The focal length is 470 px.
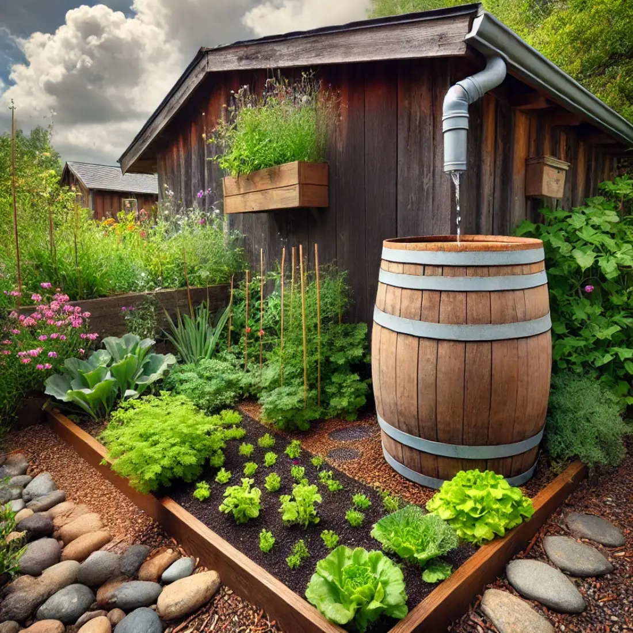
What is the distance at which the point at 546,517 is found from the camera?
2307mm

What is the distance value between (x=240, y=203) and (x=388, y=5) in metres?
17.7

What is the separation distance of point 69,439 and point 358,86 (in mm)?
3295

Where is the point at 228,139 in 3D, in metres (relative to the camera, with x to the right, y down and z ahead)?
(-0.86, -1.71, 4.51)

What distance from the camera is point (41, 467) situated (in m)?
3.03

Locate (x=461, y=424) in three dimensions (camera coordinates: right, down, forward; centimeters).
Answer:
(69, 52, 221)

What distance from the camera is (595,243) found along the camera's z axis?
3.28 m

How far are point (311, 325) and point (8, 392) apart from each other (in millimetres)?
2215

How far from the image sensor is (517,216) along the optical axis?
3.71 meters

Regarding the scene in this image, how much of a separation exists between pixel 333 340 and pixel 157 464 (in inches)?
61.6

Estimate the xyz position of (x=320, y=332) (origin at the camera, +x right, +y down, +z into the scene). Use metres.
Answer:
(0.03, 0.12, 3.42)

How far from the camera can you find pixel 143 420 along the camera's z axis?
2562mm

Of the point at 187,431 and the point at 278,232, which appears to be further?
the point at 278,232

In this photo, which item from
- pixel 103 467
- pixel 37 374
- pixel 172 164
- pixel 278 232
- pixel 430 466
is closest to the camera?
pixel 430 466

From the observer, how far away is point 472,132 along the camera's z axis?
307cm

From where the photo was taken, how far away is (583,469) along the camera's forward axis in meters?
2.60

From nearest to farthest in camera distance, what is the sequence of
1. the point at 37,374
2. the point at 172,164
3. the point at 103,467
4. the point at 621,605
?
the point at 621,605, the point at 103,467, the point at 37,374, the point at 172,164

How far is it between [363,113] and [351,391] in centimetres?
204

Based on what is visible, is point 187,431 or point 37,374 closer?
point 187,431

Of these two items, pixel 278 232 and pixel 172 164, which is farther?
pixel 172 164

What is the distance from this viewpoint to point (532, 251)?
2.21 metres

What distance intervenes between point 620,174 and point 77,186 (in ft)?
53.5

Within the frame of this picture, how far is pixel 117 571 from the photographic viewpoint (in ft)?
6.88
